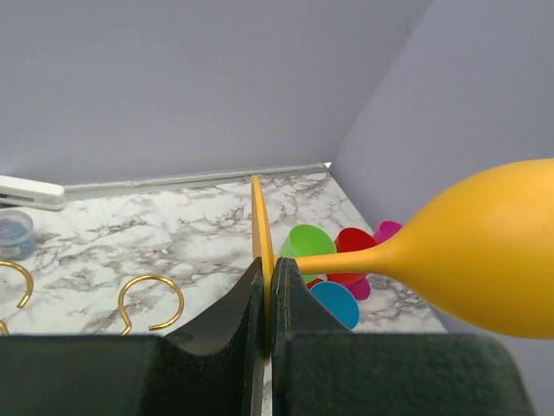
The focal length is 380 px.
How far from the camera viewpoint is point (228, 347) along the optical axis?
0.208 ft

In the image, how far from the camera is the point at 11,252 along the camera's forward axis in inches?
22.58

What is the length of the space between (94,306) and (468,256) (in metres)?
0.580

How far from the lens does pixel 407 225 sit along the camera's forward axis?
162 mm

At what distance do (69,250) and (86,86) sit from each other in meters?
0.261

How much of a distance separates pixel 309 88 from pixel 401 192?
1.094 feet

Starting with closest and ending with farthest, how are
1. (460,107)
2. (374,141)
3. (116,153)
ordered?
1. (116,153)
2. (460,107)
3. (374,141)

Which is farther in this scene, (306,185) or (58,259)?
(306,185)

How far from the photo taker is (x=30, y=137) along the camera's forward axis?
2.035 feet

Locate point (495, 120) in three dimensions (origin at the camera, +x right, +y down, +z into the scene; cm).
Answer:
(42.4, -16.9, 72.5)

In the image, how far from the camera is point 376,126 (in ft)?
3.159

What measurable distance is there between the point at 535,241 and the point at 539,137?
2.201 ft

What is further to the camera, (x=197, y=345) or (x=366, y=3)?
(x=366, y=3)

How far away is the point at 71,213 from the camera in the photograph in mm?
680

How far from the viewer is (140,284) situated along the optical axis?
25.08 inches

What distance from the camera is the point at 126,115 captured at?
670 mm

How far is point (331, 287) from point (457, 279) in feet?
1.439

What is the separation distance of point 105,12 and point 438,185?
70.4 cm

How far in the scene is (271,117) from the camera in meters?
0.847

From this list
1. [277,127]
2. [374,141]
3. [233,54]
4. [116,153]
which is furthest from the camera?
[374,141]

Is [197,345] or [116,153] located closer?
[197,345]

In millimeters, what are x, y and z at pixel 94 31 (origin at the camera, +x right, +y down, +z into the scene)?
(-253, -244, 545)

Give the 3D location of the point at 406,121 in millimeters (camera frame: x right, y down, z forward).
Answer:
(304, -201, 889)
